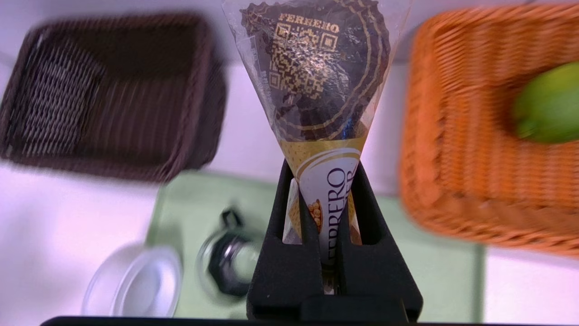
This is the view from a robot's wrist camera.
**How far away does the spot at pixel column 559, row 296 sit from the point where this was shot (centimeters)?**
Around 26.1 centimeters

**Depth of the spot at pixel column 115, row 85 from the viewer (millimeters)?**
Around 474 millimeters

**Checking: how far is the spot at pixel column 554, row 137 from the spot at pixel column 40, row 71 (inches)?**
Around 24.1 inches

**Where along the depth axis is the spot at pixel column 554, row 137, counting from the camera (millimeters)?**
Around 246 millimeters

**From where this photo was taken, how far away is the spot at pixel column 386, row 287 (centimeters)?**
Around 6.7 centimeters

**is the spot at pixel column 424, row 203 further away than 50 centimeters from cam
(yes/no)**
No

